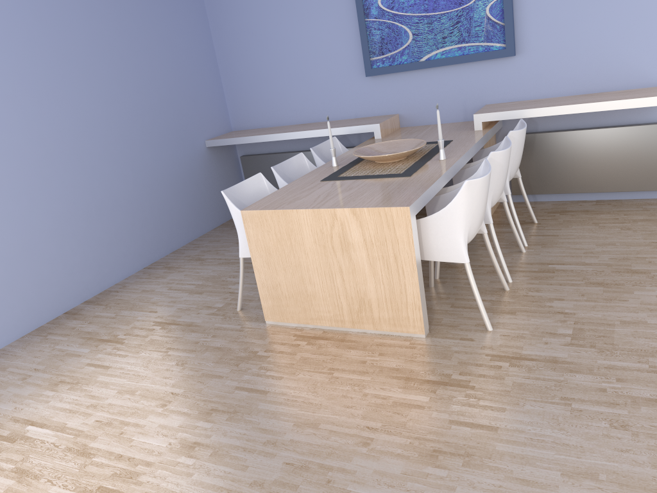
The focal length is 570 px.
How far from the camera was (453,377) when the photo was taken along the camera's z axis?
260 cm

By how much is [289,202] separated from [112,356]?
1395mm

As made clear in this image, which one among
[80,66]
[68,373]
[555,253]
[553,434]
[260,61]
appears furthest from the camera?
[260,61]

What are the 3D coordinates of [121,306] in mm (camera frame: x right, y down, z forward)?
(-1487, 431, 4088)

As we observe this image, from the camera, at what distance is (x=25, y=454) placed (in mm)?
2580

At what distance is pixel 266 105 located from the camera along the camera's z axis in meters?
5.59

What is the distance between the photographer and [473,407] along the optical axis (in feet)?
7.78

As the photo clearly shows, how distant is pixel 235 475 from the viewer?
222cm

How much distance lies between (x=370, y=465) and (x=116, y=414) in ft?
4.40

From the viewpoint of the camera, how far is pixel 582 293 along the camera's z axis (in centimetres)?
314

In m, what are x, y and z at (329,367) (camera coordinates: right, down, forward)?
(0.00, 0.61, 2.85)

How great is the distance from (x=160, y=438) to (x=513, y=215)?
2.64m

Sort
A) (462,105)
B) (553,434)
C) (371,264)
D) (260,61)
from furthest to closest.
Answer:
(260,61), (462,105), (371,264), (553,434)

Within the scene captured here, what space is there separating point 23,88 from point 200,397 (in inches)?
100

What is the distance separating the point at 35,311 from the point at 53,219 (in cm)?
65

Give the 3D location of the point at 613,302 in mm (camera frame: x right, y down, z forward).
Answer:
(1502, 292, 2997)

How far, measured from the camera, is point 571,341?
8.90 ft

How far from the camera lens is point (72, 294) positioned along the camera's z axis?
4.21m

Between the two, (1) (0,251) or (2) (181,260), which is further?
(2) (181,260)

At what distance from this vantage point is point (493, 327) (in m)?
2.96

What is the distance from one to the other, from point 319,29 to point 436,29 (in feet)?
3.59

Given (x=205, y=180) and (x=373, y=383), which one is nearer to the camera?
(x=373, y=383)

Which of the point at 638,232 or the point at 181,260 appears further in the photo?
the point at 181,260
